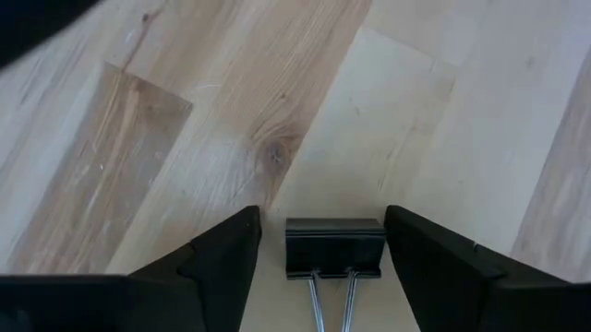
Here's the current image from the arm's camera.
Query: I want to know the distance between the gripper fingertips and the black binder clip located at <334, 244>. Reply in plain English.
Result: Distance from the claw tips to the black binder clip located at <334, 244> is estimated at 16 mm.
